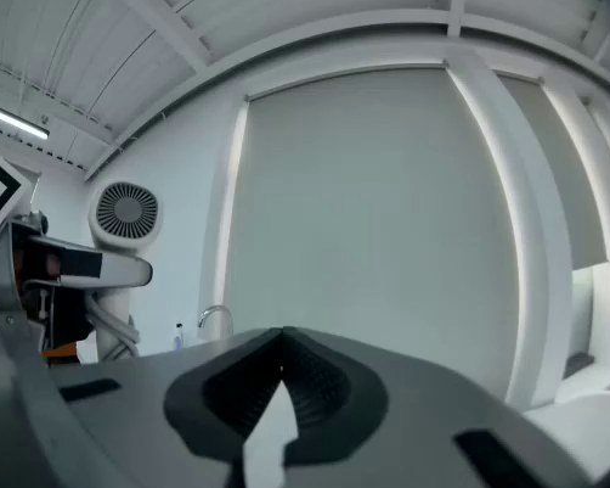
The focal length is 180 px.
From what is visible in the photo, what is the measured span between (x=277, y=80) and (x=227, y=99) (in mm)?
404

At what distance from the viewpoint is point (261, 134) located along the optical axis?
107.1 cm

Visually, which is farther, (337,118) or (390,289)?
(337,118)

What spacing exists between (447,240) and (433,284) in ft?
0.671

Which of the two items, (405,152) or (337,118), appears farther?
(337,118)

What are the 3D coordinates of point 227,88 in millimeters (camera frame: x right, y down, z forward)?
(-574, -1211, 1069)

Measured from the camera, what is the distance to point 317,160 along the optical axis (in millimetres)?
938

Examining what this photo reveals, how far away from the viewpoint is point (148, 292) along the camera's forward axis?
2.901 ft

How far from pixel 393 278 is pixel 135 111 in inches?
104.32

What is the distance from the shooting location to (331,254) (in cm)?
83.0

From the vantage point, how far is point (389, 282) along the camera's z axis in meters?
0.752

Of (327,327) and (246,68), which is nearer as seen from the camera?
(327,327)

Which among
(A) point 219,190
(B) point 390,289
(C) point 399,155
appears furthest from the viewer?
(A) point 219,190

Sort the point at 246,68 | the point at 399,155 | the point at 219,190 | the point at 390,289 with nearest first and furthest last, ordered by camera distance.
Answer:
the point at 390,289 < the point at 399,155 < the point at 219,190 < the point at 246,68

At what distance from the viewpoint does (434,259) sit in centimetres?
72.3

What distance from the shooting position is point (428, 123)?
82.8 centimetres

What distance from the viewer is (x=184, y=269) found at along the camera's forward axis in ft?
2.745

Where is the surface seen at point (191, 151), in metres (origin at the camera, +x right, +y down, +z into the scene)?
(-0.756, -0.621, 1.007)

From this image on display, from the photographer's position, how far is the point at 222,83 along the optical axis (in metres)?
1.107

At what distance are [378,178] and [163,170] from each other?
1436mm

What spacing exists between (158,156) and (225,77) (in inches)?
35.12

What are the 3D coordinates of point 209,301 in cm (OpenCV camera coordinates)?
(-48.4, 30.1, 85.2)

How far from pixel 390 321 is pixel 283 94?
1.564 m
